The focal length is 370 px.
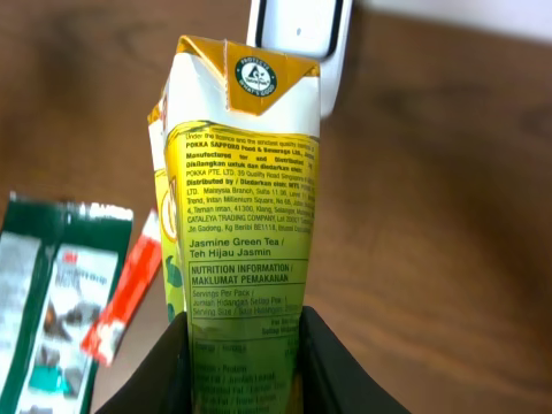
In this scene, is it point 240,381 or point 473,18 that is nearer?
point 240,381

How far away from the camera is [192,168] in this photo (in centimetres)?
8.0

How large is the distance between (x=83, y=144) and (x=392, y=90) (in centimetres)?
33.5

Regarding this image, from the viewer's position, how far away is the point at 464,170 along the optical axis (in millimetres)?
382

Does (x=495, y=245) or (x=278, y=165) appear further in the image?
(x=495, y=245)

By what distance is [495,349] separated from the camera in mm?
345

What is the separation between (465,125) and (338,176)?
5.39 inches

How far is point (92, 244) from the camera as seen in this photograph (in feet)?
1.172

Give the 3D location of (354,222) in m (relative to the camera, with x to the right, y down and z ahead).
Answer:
(0.075, 0.015, 0.370)

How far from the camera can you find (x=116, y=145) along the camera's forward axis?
0.387 m

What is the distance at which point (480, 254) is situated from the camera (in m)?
0.363

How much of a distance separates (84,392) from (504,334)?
0.380 m

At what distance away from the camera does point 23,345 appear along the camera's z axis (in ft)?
1.087

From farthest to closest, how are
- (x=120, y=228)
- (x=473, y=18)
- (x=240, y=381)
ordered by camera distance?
(x=473, y=18)
(x=120, y=228)
(x=240, y=381)

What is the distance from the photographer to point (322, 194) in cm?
37.6

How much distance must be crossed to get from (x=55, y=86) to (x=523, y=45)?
0.511 meters

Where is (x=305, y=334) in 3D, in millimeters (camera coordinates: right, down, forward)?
(6, 27, 81)

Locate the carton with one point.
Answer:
(244, 197)
